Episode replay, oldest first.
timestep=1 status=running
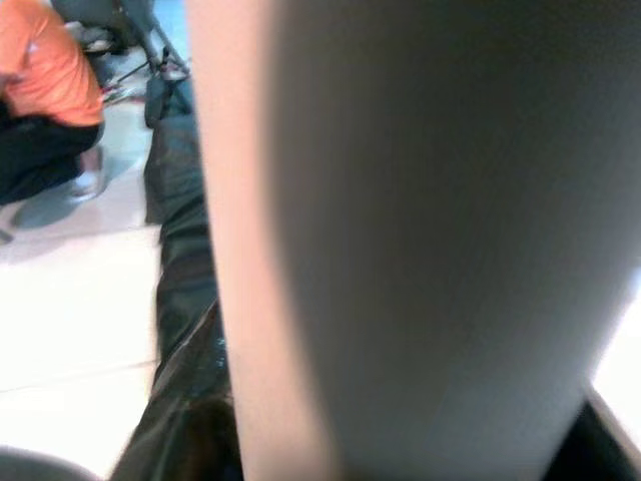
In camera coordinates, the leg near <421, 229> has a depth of 45 mm.
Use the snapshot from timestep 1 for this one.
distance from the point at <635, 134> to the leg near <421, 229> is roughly 23 mm
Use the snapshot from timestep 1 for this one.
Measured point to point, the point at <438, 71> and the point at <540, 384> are 45 mm apart.
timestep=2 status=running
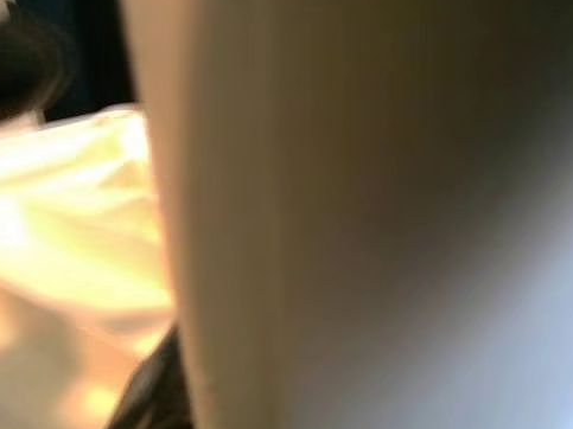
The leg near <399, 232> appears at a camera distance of 46 mm.
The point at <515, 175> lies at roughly 45 mm from the camera.
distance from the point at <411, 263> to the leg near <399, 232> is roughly 4 mm
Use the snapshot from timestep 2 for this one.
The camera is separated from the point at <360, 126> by 43 mm.
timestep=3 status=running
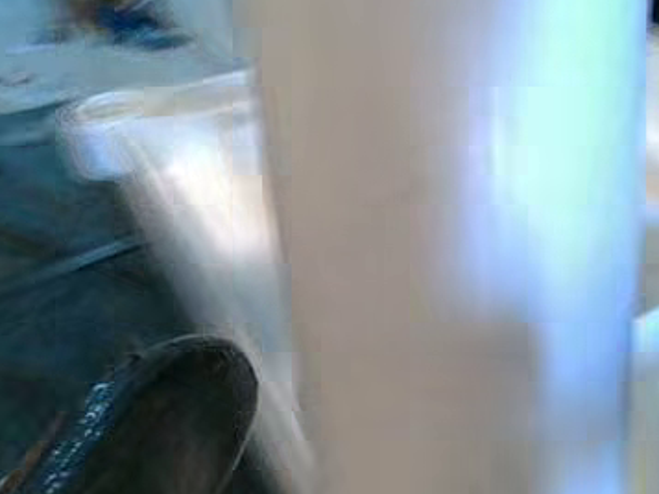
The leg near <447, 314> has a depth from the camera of 85 mm.
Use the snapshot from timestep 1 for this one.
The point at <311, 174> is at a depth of 45 mm.
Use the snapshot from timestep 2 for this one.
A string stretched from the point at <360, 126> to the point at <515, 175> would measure 16 mm.
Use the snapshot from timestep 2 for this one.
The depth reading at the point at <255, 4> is 42 mm.
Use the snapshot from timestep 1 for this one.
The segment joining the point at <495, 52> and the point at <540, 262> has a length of 24 mm.
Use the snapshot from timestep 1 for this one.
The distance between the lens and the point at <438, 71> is 39 mm.
